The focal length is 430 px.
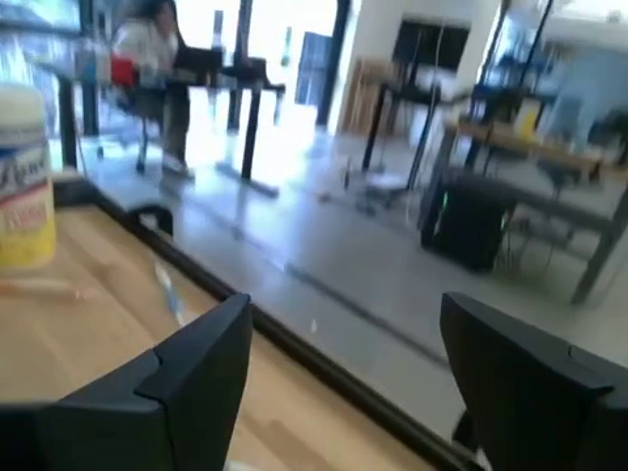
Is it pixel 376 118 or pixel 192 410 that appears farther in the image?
pixel 376 118

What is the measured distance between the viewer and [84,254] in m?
0.573

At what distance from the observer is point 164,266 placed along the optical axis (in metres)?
0.578

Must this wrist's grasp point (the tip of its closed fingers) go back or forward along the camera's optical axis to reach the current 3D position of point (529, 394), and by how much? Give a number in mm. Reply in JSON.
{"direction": "back", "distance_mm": 38}

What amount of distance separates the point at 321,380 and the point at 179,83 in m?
2.450

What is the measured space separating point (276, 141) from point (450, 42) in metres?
2.237

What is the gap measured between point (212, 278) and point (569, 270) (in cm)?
332.3

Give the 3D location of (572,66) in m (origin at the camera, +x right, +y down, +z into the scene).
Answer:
(2.032, -1.334, 3.291)

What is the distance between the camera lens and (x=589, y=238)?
3.009 metres

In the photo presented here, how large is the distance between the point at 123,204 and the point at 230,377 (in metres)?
0.682

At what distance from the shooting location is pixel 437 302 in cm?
246.1

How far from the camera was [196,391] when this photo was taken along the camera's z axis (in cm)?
6.8

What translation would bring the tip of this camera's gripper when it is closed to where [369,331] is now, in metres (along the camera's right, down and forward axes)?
(0.265, 0.457, 1.983)

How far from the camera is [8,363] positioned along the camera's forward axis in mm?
388

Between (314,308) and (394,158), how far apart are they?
2.655 metres

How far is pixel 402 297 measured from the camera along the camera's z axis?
2448 mm

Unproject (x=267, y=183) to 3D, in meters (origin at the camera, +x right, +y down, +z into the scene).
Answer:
(-0.406, -0.452, 3.697)

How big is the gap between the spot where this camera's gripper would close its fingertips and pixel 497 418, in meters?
0.041

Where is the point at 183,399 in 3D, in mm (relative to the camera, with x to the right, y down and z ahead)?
(-19, 25, 63)

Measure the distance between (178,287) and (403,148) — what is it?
13.494 feet

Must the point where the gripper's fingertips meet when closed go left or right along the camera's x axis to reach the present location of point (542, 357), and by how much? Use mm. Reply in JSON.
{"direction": "right", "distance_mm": 27}

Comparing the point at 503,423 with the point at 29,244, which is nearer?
the point at 503,423

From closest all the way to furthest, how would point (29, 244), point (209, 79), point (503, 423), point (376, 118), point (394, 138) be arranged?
point (503, 423) → point (29, 244) → point (209, 79) → point (376, 118) → point (394, 138)

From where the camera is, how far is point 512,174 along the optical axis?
3.381 m

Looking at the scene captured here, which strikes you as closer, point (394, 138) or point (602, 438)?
point (602, 438)

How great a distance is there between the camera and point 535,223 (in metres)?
3.189

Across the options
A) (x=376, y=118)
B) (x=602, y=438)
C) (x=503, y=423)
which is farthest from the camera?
(x=376, y=118)
